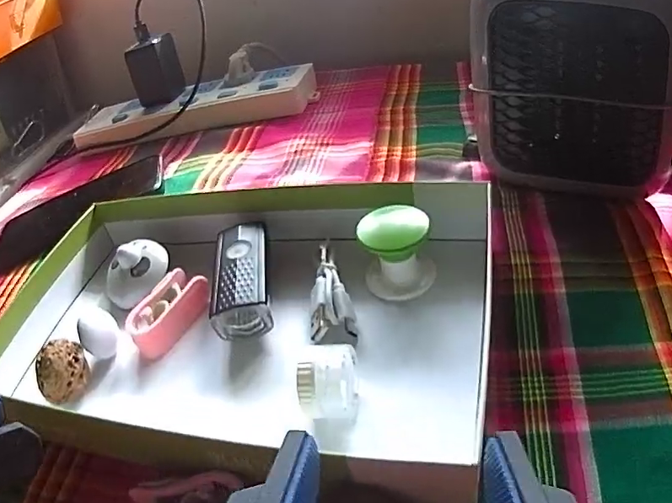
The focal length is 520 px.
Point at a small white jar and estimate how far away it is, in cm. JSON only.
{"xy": [330, 382], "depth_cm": 17.7}
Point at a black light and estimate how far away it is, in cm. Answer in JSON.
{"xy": [238, 280], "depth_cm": 22.3}
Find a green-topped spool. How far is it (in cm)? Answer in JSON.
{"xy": [393, 248], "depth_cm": 21.5}
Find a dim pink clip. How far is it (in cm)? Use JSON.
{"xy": [181, 499], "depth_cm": 15.8}
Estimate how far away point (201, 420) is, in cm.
19.9
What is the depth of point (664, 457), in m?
0.164
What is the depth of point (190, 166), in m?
0.376
